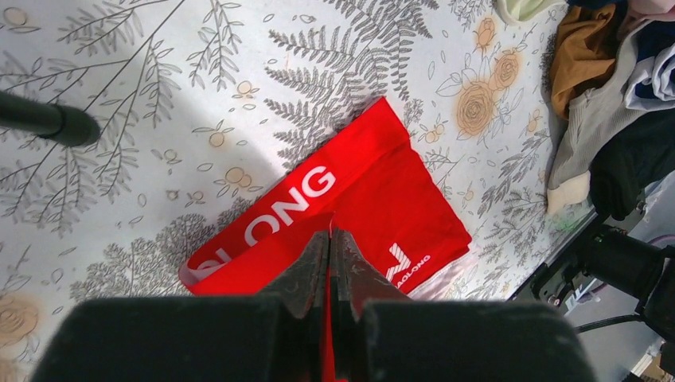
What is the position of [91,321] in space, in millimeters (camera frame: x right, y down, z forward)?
(-23, 12, 32)

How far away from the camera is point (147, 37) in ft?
0.55

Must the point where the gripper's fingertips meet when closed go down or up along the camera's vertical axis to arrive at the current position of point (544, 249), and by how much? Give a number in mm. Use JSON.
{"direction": "down", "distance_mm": 45}

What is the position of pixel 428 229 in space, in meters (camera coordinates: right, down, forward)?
(0.076, 0.030, 0.290)

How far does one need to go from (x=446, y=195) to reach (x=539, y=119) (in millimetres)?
118

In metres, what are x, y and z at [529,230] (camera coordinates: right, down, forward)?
(0.206, 0.039, 0.368)

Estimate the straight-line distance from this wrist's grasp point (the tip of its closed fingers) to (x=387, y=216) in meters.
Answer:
0.13

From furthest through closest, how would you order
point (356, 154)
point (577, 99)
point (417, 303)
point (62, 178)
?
point (577, 99) > point (356, 154) > point (62, 178) > point (417, 303)

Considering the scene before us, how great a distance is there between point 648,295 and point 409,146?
0.33 m

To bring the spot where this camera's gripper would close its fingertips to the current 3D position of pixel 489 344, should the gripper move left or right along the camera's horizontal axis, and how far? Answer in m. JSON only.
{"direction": "right", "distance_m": 0.016}

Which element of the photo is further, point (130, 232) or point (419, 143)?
point (419, 143)

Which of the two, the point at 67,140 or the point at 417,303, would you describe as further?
the point at 67,140

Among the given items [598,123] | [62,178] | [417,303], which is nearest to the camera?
[417,303]

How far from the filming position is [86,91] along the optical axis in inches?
6.47

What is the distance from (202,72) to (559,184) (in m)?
0.35

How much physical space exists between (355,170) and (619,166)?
298 millimetres

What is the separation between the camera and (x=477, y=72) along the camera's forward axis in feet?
0.87

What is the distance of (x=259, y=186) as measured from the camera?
0.718 feet

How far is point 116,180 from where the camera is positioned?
0.18 meters

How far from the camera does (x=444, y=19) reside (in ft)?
0.78

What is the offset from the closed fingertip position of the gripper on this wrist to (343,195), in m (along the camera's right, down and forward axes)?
(0.005, -0.018, 0.096)

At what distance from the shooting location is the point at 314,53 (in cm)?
20.6

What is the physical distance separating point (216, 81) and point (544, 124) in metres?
0.29

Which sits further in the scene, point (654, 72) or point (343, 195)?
point (654, 72)

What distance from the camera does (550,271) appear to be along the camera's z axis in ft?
1.33

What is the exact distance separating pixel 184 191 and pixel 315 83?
10.2 centimetres

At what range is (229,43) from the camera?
0.606 ft
